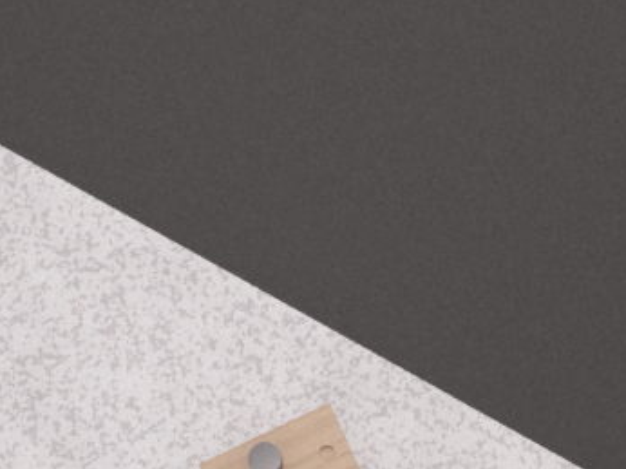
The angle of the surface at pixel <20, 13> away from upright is 90 deg.
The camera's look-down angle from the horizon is 74 deg.
